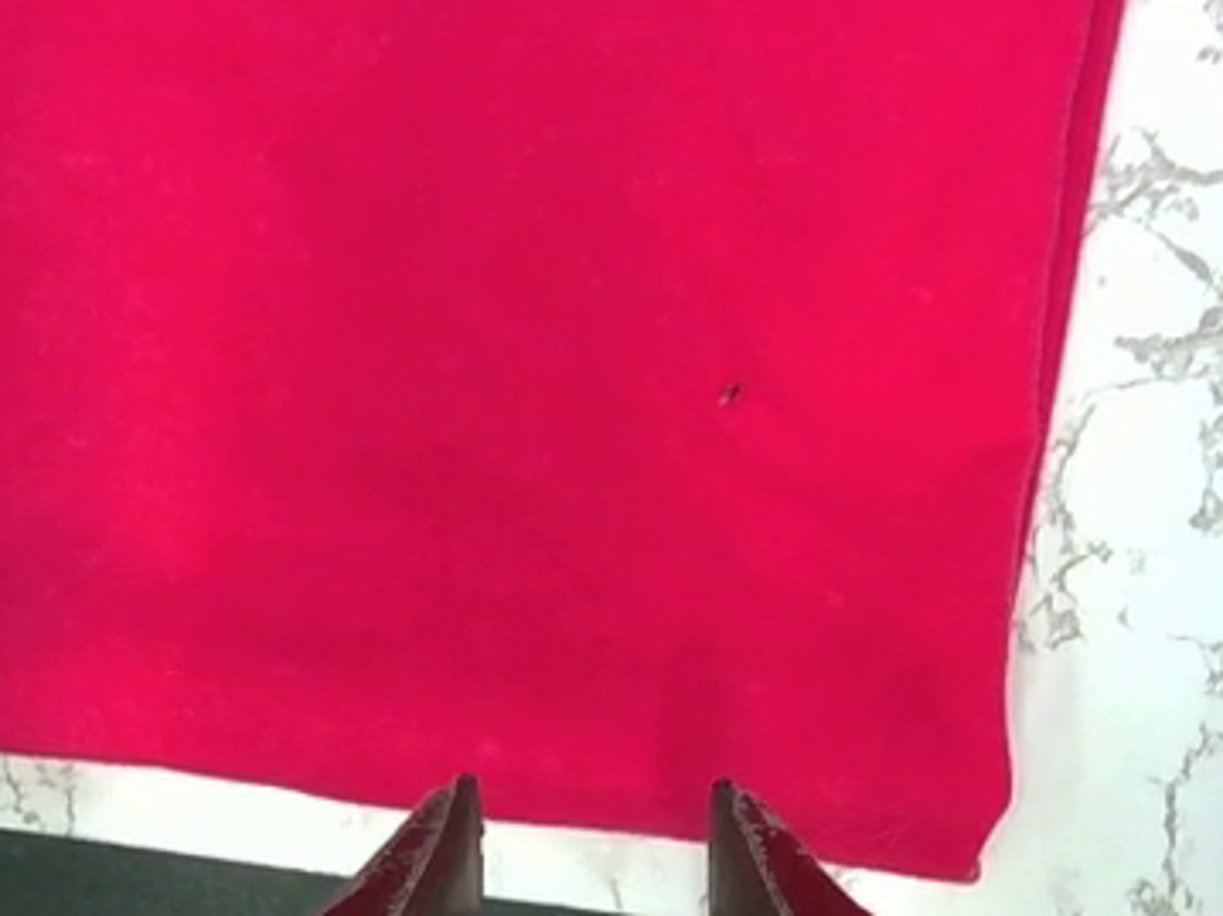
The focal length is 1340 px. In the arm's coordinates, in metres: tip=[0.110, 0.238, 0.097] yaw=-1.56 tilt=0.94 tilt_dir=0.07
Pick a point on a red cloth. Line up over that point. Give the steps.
Red cloth: pixel (379, 297)
Going straight down, the gripper lands at: (638, 792)
Offset right in the image ≈ -0.045 m
Offset up in the image ≈ 0.088 m
Image right, in the arm's axes = (cos(yaw), sin(yaw)) = (cos(-1.56), sin(-1.56)) = (0.011, -1.000)
Image up, in the arm's axes = (-sin(yaw), cos(yaw)) = (1.000, 0.011)
Move = offset right * image right + offset up * image up = -0.045 * (0.011, -1.000) + 0.088 * (1.000, 0.011) = (0.088, 0.046) m
Goal = tip + move = (0.110, 0.238) + (0.088, 0.046) = (0.198, 0.284) m
Length of the move = sqrt(0.088^2 + 0.046^2) = 0.099 m
Already lined up (within 0.02 m)? 0.099 >= 0.02, so no
